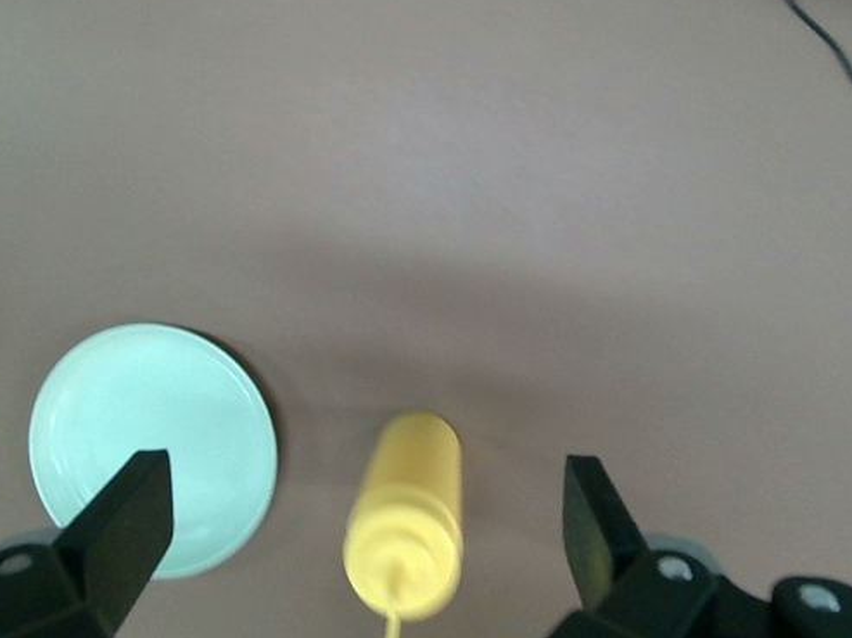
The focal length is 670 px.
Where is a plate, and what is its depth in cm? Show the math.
Pixel: (135, 388)
Opposite edges: (44, 385), (268, 505)
Span in pixels = √((268 − 44)² + (505 − 385)²) = 254 px
Real span ≈ 20.0 cm
Depth = focal length × real span / span in pixels = 670 × 20.0 / 254 = 52.8 cm
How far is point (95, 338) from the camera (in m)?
0.52
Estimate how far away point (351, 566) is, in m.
0.35
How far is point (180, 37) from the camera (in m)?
0.53
